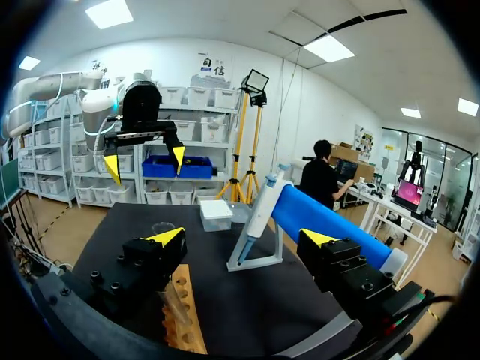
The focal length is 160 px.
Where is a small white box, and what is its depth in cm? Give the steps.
Position in the image: (215, 213)
Endpoints: (201, 216), (233, 214)
Apparent size = √((233 - 201)² + (216 - 214)²) = 32 px
Physical size ≈ 11.2 cm
Distance from the camera = focal length · physical size / apparent size = 160 · 11.2 / 32 = 56.0 cm
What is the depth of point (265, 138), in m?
2.52
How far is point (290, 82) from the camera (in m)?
2.39
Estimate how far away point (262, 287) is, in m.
0.32
